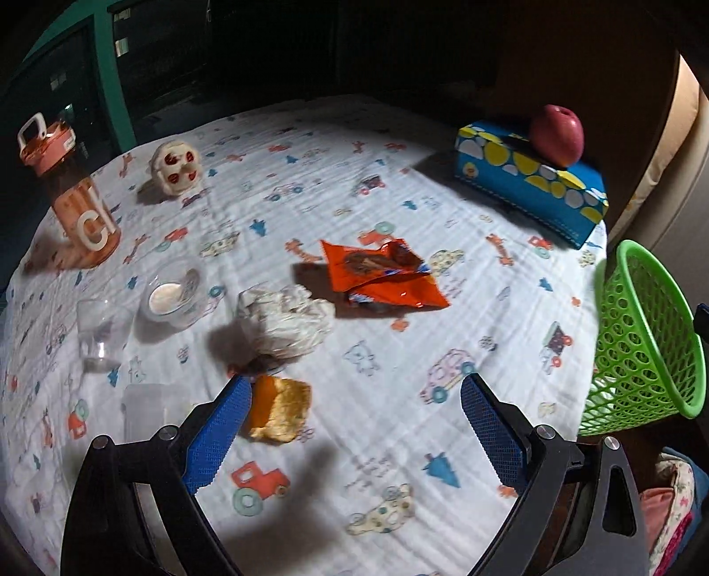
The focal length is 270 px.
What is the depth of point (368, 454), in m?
0.158
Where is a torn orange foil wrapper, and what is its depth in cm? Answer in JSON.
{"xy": [380, 276], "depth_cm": 20.5}
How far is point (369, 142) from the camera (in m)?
0.419
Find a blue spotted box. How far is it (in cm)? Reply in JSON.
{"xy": [531, 181], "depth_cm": 26.6}
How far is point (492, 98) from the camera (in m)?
0.342
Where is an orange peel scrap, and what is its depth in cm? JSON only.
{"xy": [280, 414], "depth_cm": 15.6}
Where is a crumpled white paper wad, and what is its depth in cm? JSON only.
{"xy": [286, 325], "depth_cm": 15.6}
